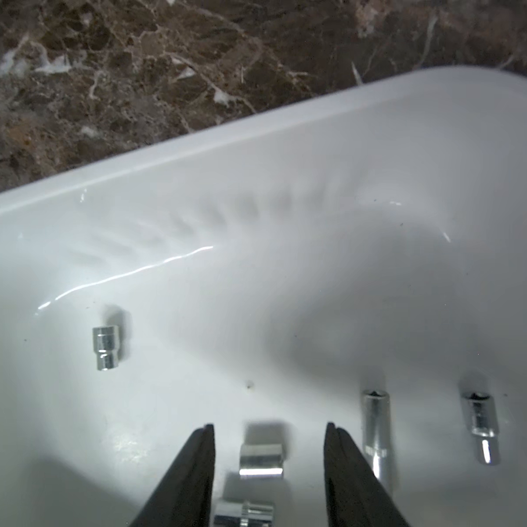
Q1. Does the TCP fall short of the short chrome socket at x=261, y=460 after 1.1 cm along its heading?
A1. Yes

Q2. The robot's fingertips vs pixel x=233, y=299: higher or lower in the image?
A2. Lower

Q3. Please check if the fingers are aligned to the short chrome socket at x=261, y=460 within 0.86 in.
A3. No

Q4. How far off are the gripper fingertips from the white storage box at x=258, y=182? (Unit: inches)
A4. Roughly 3.2 in

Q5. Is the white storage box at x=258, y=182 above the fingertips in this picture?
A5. Yes

